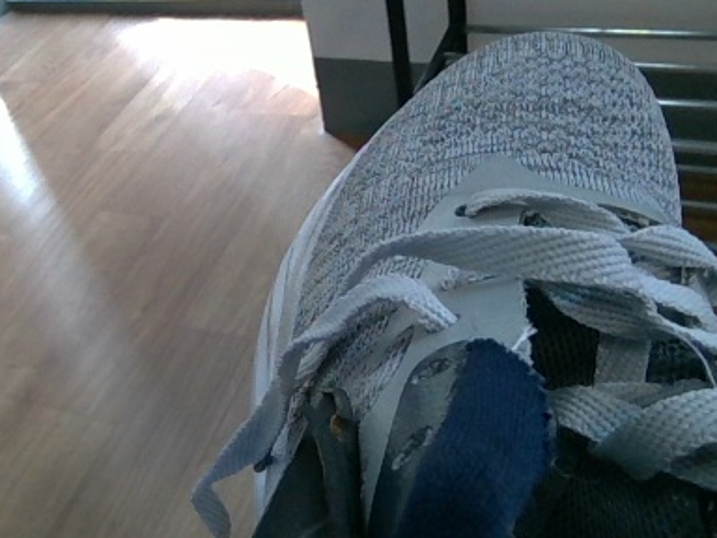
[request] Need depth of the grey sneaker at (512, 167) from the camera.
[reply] The depth is 5.2 in.
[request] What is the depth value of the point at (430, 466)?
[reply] The camera is 2.6 in from the point at (430, 466).
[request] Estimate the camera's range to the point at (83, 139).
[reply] Roughly 47.7 in from the viewpoint.
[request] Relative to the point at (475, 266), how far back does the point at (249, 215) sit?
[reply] By about 34.9 in.
